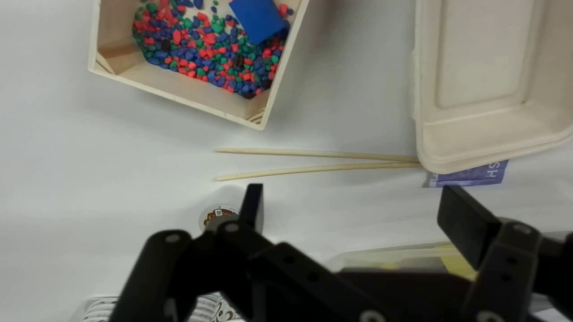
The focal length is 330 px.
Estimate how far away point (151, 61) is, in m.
0.285
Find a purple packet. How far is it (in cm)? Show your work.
Location: (486, 175)
Endpoints: (424, 184), (504, 171)
Span in pixels = √((504 − 424)² + (184 − 171)²) = 81 px
Physical span ≈ 8.1 cm
Depth = focal length × physical span ÷ span in pixels = 330 × 8.1 ÷ 81 = 33.0 cm
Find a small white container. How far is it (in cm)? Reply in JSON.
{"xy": [492, 74], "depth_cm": 28.7}
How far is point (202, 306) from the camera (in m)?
0.410
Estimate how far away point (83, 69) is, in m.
0.293
